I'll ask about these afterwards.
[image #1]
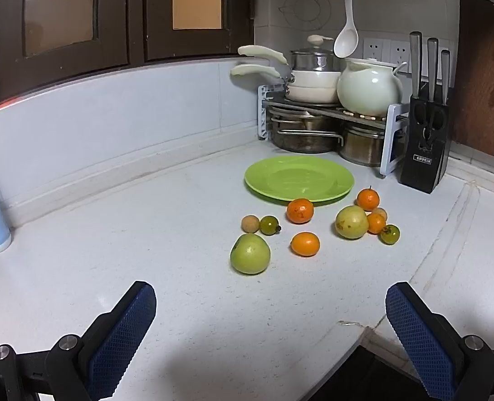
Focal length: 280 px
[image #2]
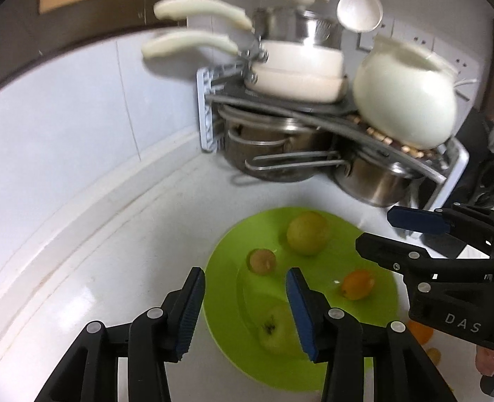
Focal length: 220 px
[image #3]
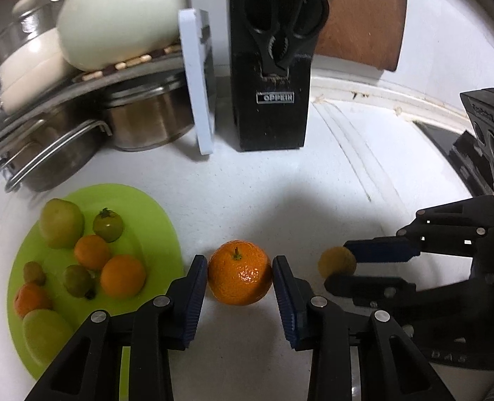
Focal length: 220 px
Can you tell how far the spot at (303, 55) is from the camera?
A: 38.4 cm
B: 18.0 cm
B

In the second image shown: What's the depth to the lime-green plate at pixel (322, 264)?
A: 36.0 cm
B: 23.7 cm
B

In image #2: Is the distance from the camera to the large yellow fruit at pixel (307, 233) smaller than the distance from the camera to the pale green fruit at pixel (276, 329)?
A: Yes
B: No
B

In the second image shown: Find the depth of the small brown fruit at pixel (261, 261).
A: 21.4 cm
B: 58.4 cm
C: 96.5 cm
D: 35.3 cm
A

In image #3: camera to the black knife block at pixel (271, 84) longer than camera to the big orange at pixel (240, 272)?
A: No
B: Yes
B

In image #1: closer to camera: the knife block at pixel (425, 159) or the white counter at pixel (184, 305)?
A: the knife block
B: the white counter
B

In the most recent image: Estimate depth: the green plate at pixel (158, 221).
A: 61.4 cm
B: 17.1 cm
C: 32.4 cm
B

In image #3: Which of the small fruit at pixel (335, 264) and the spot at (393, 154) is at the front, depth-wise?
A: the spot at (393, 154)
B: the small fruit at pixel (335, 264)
B

